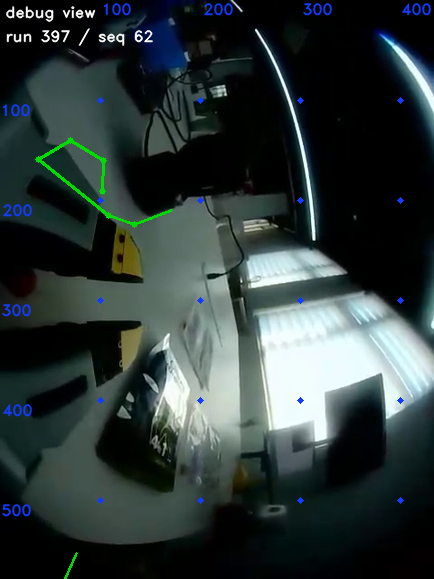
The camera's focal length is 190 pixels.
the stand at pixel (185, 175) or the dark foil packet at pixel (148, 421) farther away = The stand.
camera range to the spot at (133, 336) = 9.8 cm.
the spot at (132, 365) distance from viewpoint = 16.3 cm.
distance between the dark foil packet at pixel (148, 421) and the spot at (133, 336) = 11.0 cm.
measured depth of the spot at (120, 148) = 16.0 cm.
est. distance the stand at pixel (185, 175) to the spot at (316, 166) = 340.8 cm.
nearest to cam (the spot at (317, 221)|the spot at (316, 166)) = The spot at (316, 166).
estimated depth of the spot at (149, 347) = 20.3 cm.
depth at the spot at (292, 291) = 271.5 cm.
